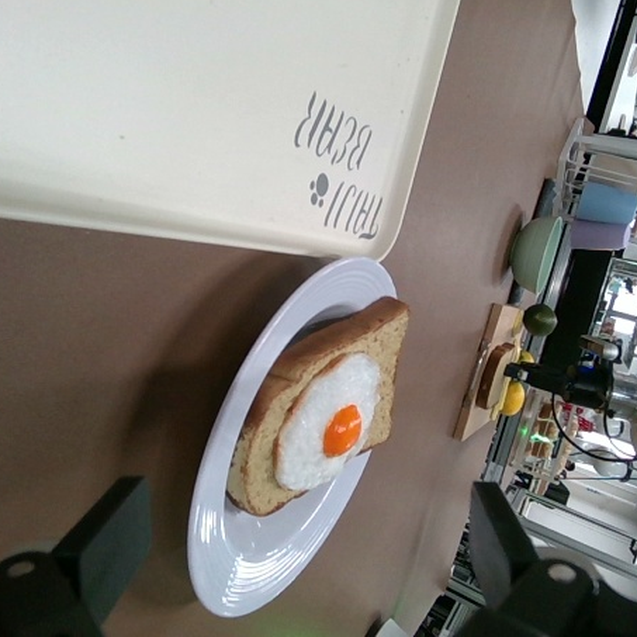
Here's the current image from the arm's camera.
<question>If you push the tray @ 217,103 toward the centre of the photo, on which side of it are you, right or left? Return JSON.</question>
<answer>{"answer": "left"}</answer>
<question>Suppose two copies of the tray @ 217,103 slid sideways at the same speed in opposite directions. Which way, right or left, is the one that exits the photo first going? Return JSON.</question>
<answer>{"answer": "left"}</answer>
